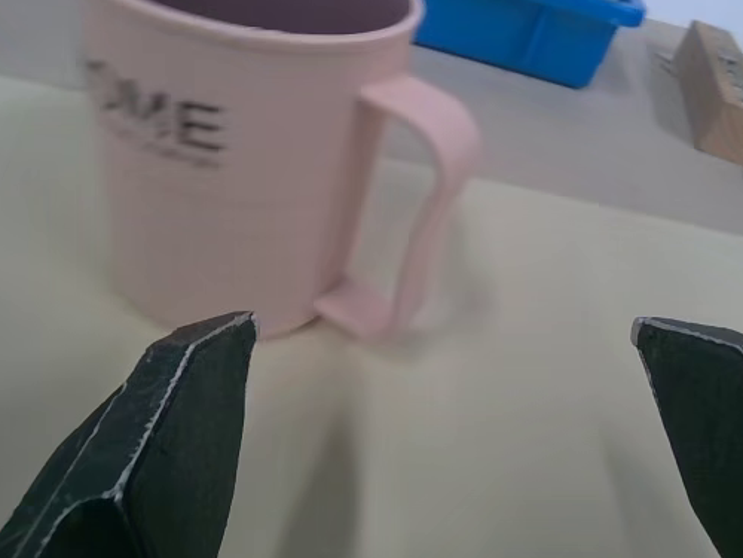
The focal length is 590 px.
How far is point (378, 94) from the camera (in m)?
0.133
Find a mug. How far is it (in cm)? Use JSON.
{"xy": [247, 119], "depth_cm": 12.5}
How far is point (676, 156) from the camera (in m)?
0.357
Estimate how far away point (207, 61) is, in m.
0.116
